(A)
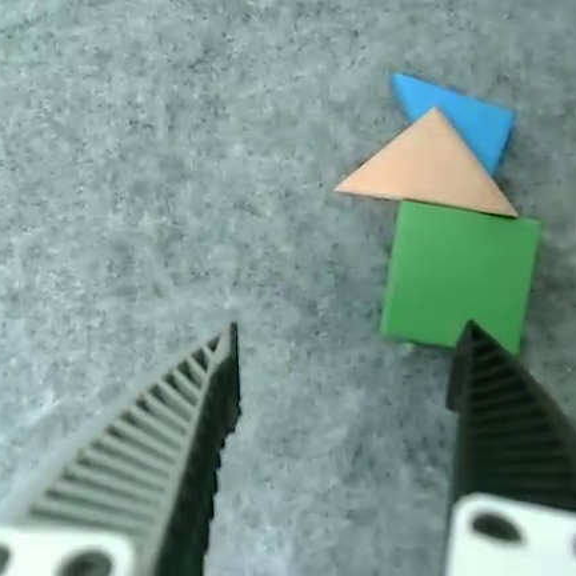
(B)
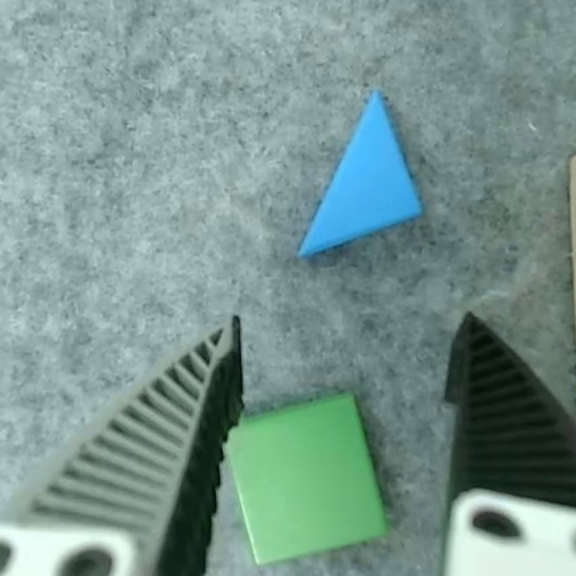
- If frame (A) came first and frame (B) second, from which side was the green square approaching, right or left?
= right
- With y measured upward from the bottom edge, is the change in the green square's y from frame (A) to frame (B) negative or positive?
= negative
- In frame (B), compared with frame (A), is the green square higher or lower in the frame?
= lower
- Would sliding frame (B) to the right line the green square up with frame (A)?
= yes
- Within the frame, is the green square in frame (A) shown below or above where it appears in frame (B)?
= above
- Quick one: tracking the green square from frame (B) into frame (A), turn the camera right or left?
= right
